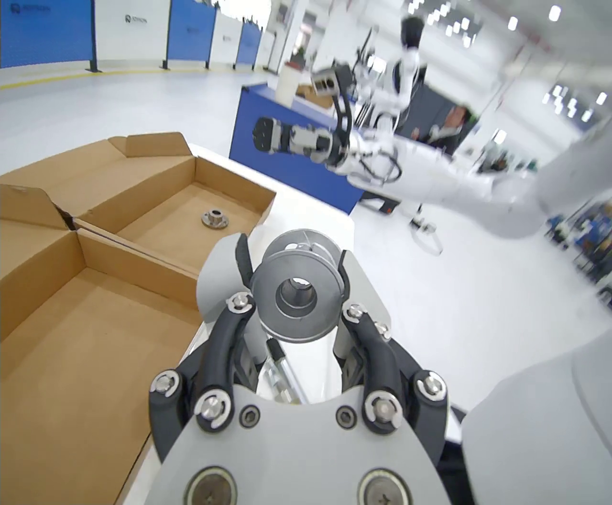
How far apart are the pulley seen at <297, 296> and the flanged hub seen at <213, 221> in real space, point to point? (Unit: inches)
My estimate is 16.1 inches.
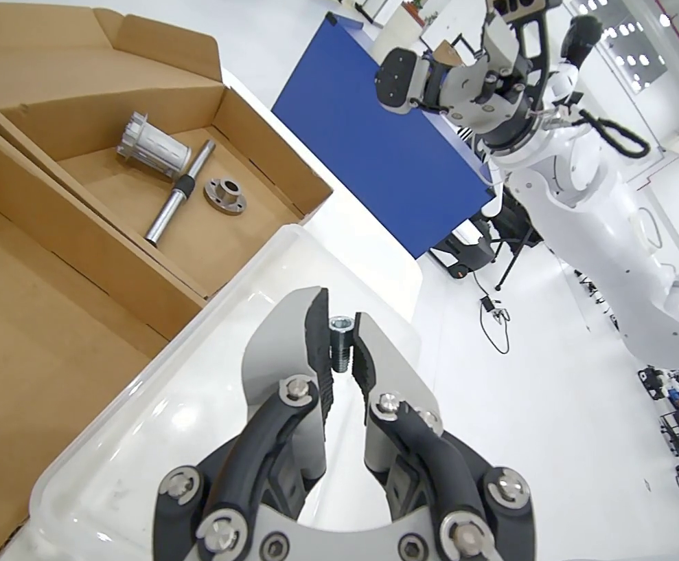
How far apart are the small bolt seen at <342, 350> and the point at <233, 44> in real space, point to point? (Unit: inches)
My estimate is 115.0 inches.
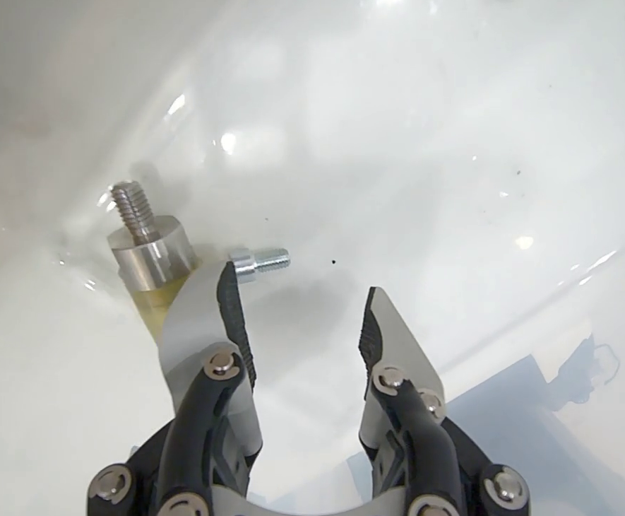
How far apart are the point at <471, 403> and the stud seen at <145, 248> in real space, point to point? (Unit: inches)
My estimate is 7.7 inches.
